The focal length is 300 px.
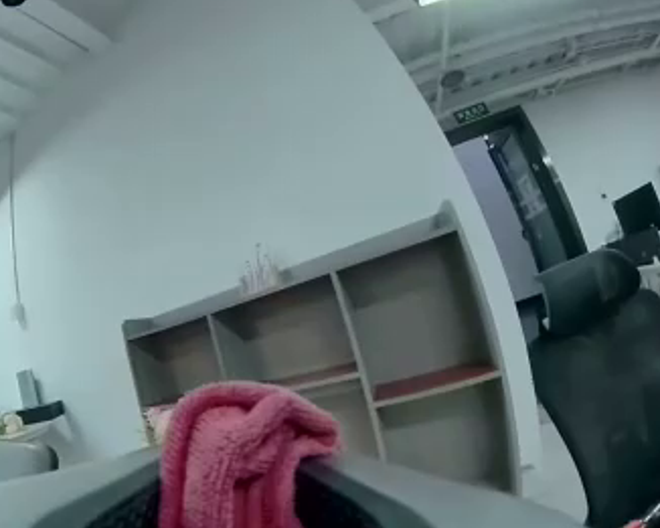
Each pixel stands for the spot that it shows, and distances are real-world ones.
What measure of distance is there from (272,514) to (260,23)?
4.098ft

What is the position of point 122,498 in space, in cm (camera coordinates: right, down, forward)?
(-4.6, 5.8, 5.0)

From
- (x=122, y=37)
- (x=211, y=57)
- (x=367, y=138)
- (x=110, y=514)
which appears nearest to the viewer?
(x=110, y=514)

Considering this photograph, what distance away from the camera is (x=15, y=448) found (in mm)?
82

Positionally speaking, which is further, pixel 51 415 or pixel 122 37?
pixel 122 37

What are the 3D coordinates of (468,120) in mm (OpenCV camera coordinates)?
(1442, -1423, 3037)

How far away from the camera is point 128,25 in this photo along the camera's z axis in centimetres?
108.9

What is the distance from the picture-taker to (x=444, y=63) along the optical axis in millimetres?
2397

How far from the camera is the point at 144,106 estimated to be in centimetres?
98.3

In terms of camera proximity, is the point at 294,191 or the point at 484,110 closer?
the point at 294,191

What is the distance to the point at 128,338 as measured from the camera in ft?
2.370

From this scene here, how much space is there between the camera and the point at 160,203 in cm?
90.9

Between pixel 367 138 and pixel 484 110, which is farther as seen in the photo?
pixel 484 110

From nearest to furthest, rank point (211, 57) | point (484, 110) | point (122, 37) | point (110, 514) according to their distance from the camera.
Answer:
point (110, 514), point (211, 57), point (122, 37), point (484, 110)

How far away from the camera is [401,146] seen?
77.4cm

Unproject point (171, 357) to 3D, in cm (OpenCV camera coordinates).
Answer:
(-47.0, 28.5, 81.4)

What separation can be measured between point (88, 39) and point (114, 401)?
1.707 m

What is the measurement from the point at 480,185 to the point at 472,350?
12.873 feet

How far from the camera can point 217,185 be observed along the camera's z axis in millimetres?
868

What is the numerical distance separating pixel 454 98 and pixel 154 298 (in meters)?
3.387

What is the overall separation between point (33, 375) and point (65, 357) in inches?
13.58

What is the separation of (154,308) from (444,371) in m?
0.844

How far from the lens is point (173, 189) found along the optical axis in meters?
0.905
